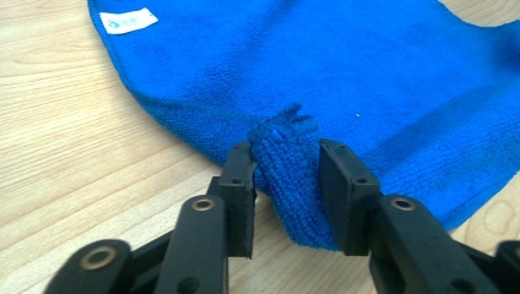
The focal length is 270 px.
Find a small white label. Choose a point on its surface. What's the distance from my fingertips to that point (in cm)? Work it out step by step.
Where the fingertips would meet: at (282, 164), depth ≈ 11.4 cm
Small white label: at (123, 22), depth ≈ 18.3 cm
Ahead = object depth - fingertip depth = 18.3 - 11.4 = 6.9 cm
Right of the fingertips ≈ -10.5 cm
Down from the fingertips ≈ -9.4 cm
Distance = √(ahead² + right² + down²) = √(6.9² + (-10.5)² + (-9.4)²) = 15.7 cm
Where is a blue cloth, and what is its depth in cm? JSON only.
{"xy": [400, 77], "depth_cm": 19.1}
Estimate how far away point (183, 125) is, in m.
0.12
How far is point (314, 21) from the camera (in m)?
0.21
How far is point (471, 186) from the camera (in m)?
0.14
